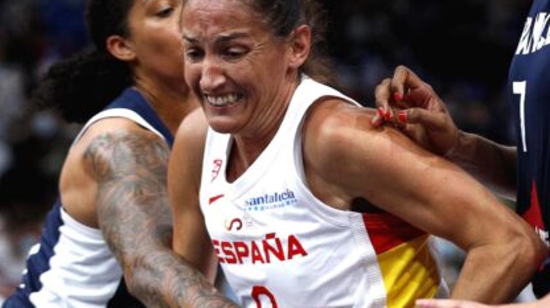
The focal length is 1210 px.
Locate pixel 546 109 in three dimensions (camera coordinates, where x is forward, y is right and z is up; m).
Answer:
(2.96, 0.67, 0.11)

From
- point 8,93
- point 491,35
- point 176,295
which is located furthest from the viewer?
point 491,35

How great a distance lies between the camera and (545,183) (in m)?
3.07

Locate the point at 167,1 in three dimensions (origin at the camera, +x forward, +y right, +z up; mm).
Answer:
(4676, -415, 586)

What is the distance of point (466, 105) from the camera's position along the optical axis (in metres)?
15.6

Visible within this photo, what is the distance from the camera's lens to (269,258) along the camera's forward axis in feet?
11.0

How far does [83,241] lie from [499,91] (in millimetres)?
12734

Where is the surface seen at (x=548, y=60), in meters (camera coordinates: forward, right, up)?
(2.96, 0.67, 0.23)

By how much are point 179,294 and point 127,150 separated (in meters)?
0.78

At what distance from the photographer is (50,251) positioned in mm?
4601

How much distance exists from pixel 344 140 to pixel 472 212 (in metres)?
0.38

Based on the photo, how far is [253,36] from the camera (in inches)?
132

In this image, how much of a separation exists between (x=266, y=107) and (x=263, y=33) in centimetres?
21

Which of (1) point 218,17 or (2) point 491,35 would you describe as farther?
(2) point 491,35

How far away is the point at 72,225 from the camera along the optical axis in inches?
176

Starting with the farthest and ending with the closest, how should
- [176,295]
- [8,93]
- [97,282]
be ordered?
1. [8,93]
2. [97,282]
3. [176,295]

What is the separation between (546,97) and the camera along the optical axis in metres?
2.95

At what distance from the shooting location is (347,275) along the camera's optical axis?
329cm

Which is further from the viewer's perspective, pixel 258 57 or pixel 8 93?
pixel 8 93

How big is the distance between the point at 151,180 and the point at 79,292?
22.7 inches

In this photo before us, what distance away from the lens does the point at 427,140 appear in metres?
3.39

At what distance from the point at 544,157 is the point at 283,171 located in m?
0.71

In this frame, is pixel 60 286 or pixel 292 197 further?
pixel 60 286
